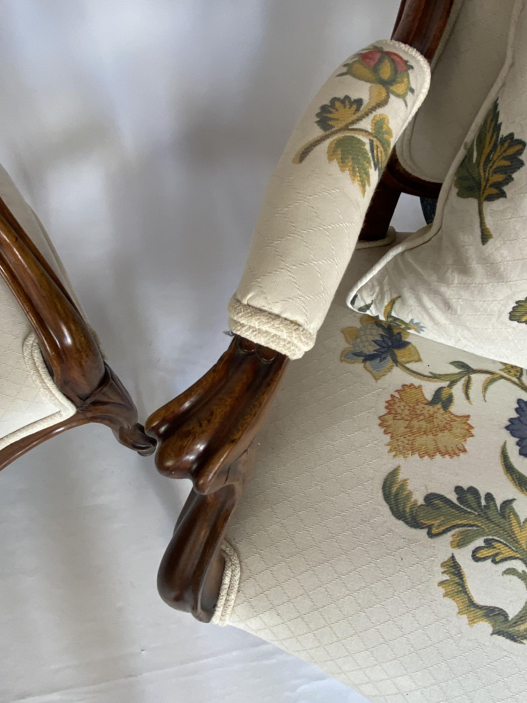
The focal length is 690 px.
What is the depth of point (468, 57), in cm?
62.2
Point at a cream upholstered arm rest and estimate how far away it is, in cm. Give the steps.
Location: (324, 194)
Edges: (259, 341), (394, 43)
Apparent size = √((394 - 259)² + (341 - 43)²) = 327 px
Physical size ≈ 23.8 cm
Distance from the camera = focal length · physical size / apparent size = 690 · 23.8 / 327 = 50.2 cm
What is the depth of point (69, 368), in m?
0.612
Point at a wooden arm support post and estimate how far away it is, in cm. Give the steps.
Location: (210, 465)
Edges: (179, 609), (240, 337)
Apparent size = √((240 - 179)² + (609 - 337)²) = 279 px
Physical size ≈ 18.7 cm
Distance from the camera = focal length · physical size / apparent size = 690 · 18.7 / 279 = 46.2 cm
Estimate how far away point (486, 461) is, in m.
0.572
